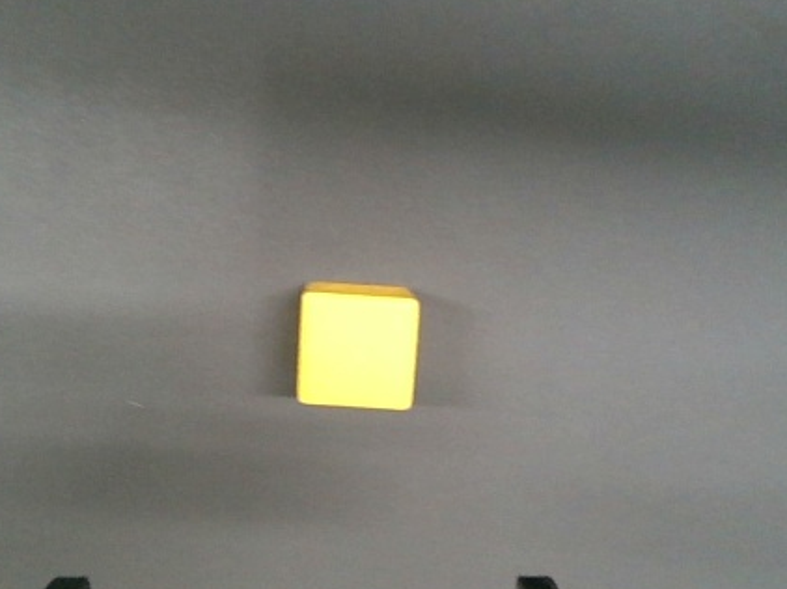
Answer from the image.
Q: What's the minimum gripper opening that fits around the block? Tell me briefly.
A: 2.0 inches or so.
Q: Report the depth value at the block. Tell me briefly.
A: Maybe 12.3 inches.
